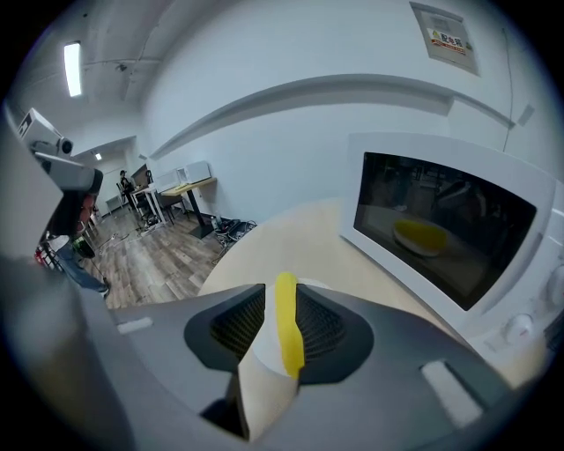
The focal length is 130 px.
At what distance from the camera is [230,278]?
10.05 inches

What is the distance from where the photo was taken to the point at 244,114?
1087mm

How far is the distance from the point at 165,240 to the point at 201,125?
1.806m

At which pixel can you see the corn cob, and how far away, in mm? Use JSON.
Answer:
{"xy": [287, 329], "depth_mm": 135}

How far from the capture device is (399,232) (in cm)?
18.2

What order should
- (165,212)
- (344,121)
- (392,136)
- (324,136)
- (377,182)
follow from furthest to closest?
(165,212)
(324,136)
(344,121)
(377,182)
(392,136)

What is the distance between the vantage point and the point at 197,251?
1.465 metres

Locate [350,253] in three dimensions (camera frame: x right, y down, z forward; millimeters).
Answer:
(161, 76, 289)

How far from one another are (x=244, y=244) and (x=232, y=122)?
4.766 ft

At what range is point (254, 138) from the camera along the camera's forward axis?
1.176m

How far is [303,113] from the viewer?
34.85 inches

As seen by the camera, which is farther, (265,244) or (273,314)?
(265,244)

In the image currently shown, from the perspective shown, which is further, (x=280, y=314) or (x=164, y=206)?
(x=164, y=206)

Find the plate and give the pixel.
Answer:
(260, 353)

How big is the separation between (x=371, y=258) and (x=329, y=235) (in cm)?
12.8

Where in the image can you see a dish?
(421,236)

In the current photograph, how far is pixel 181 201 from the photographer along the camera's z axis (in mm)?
2152

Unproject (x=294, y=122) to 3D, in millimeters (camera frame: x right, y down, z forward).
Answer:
(103, -817, 955)

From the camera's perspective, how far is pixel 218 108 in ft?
3.309

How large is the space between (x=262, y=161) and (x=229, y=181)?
0.578 metres
